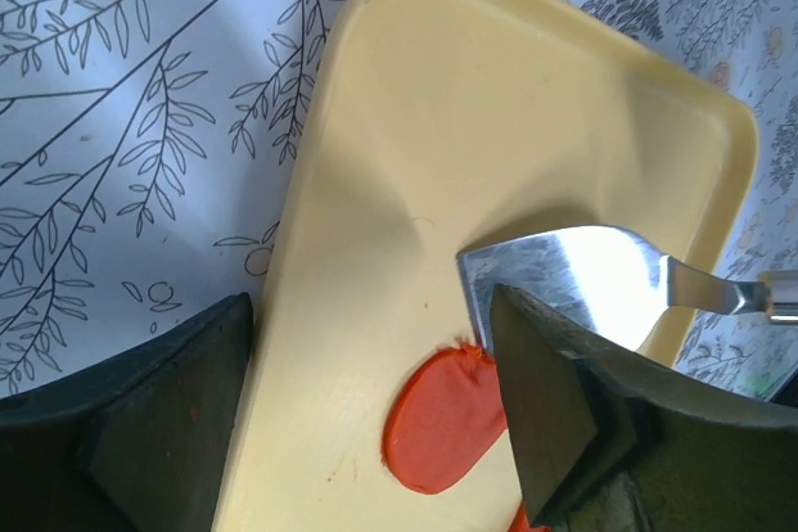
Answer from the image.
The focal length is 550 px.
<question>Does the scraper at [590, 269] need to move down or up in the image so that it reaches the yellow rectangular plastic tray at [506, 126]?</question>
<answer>up</answer>
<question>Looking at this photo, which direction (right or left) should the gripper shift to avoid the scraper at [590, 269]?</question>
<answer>left</answer>
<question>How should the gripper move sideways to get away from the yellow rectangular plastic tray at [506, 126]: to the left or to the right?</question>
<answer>left</answer>
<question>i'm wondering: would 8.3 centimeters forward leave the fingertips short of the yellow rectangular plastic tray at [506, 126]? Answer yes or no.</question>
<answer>no</answer>
